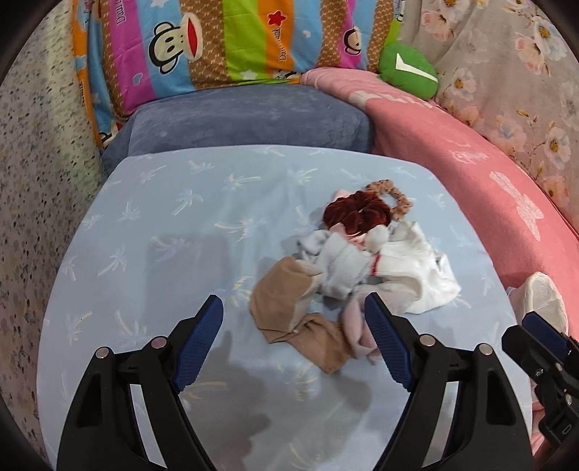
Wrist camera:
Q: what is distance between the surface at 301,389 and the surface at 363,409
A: approximately 6 cm
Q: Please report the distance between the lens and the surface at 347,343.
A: approximately 17 cm
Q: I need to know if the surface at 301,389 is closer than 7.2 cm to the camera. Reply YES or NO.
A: NO
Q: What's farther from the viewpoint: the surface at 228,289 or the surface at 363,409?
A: the surface at 228,289
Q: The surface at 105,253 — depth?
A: approximately 21 cm
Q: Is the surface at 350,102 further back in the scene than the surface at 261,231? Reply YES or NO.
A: YES
